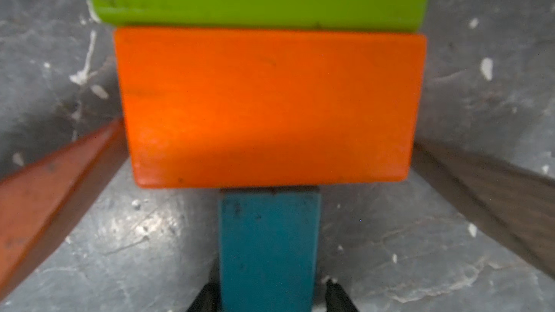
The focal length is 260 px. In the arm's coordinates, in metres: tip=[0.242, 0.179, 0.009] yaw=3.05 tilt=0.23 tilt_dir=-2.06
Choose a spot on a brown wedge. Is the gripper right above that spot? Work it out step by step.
Brown wedge: at (524, 208)
Where the gripper would land: (277, 294)
Offset right in the picture ≈ 0.059 m
Offset up in the picture ≈ 0.044 m
Picture right, in the arm's axes = (cos(yaw), sin(yaw)) = (cos(3.05), sin(3.05)) = (-0.996, 0.091)
Picture up, in the arm's axes = (-sin(yaw), cos(yaw)) = (-0.091, -0.996)
Move = offset right * picture right + offset up * picture up = 0.059 * (-0.996, 0.091) + 0.044 * (-0.091, -0.996) = (-0.063, -0.038) m
Target = tip + move = (0.242, 0.179) + (-0.063, -0.038) = (0.179, 0.141) m
Length of the move = sqrt((-0.063)^2 + (-0.038)^2) = 0.074 m
Lined up (within 0.02 m)? 0.074 >= 0.02, so no
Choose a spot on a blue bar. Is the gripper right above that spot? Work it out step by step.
Blue bar: at (267, 256)
Where the gripper would land: (277, 294)
Offset right in the picture ≈ -0.004 m
Offset up in the picture ≈ 0.026 m
Picture right, in the arm's axes = (cos(yaw), sin(yaw)) = (cos(3.05), sin(3.05)) = (-0.996, 0.091)
Picture up, in the arm's axes = (-sin(yaw), cos(yaw)) = (-0.091, -0.996)
Move = offset right * picture right + offset up * picture up = -0.004 * (-0.996, 0.091) + 0.026 * (-0.091, -0.996) = (0.002, -0.026) m
Target = tip + move = (0.242, 0.179) + (0.002, -0.026) = (0.244, 0.153) m
Length of the move = sqrt(0.002^2 + (-0.026)^2) = 0.026 m
Lined up (within 0.02 m)? 0.026 >= 0.02, so no
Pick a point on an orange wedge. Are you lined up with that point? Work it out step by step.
Orange wedge: at (2, 236)
Where the gripper would land: (277, 294)
Offset right in the picture ≈ -0.061 m
Offset up in the picture ≈ 0.042 m
Picture right, in the arm's axes = (cos(yaw), sin(yaw)) = (cos(3.05), sin(3.05)) = (-0.996, 0.091)
Picture up, in the arm's axes = (-sin(yaw), cos(yaw)) = (-0.091, -0.996)
Move = offset right * picture right + offset up * picture up = -0.061 * (-0.996, 0.091) + 0.042 * (-0.091, -0.996) = (0.057, -0.047) m
Target = tip + move = (0.242, 0.179) + (0.057, -0.047) = (0.299, 0.132) m
Length of the move = sqrt(0.057^2 + (-0.047)^2) = 0.074 m
Lined up (within 0.02 m)? 0.074 >= 0.02, so no
